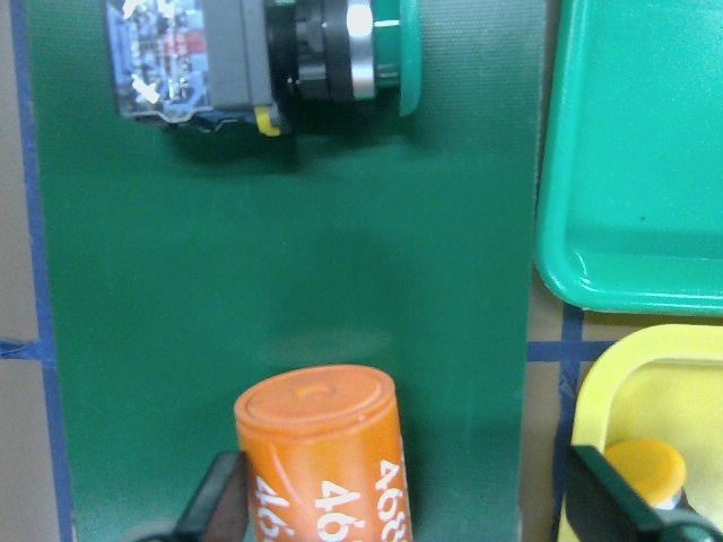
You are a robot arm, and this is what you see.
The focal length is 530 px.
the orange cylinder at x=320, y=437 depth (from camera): 13 cm.
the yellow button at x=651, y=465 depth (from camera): 23 cm.
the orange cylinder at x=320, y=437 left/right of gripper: Left.
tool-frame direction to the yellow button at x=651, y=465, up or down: Down.
